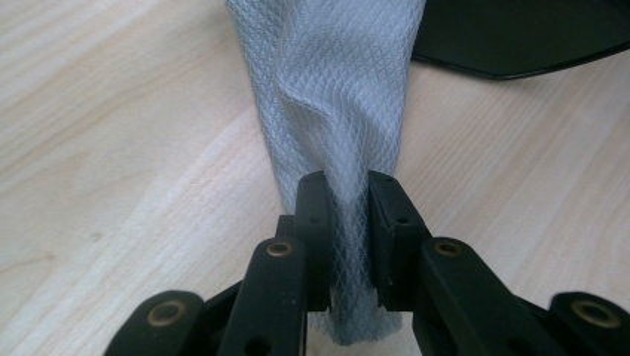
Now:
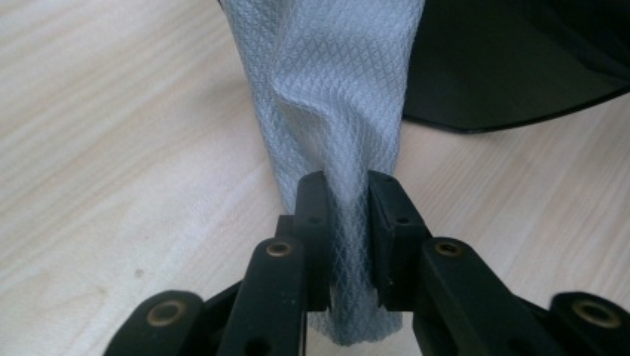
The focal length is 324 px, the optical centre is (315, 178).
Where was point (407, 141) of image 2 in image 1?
[420, 90]
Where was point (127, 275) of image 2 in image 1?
[81, 238]
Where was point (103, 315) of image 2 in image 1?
[50, 285]
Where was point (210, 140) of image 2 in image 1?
[184, 82]
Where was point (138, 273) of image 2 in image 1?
[95, 237]
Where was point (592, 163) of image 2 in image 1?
out of view
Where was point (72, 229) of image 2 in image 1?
[14, 183]
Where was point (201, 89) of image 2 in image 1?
[174, 24]
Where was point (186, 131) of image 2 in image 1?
[156, 71]
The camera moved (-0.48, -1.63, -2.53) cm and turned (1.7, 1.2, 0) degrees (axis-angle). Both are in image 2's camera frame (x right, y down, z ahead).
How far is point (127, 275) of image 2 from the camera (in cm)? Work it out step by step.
In image 1: (81, 238)
Lens distortion: small
With the camera's turn undone = (81, 238) rotated by (-1.7, -1.2, 0) degrees = (69, 249)
Disparity in x = 69 - 127 = -58 px
Pixels from centre = 69 - 315 = -246 px
Depth = (focal length × move right - pixels from centre × move ahead) / disparity = (324 × (-0.48) - (-246) × (-2.53)) / (-58) = (-155.52 - 622.38) / (-58) = -777.9 / (-58) = 13.4 cm
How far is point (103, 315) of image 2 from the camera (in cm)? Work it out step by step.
In image 1: (50, 285)
Lens distortion: small
With the camera's turn undone = (50, 285) rotated by (-1.7, -1.2, 0) degrees = (36, 298)
Disparity in x = 36 - 103 = -67 px
Pixels from centre = 36 - 315 = -279 px
Depth = (focal length × move right - pixels from centre × move ahead) / disparity = (324 × (-0.48) - (-279) × (-2.53)) / (-67) = (-155.52 - 705.87) / (-67) = -861.39 / (-67) = 12.9 cm
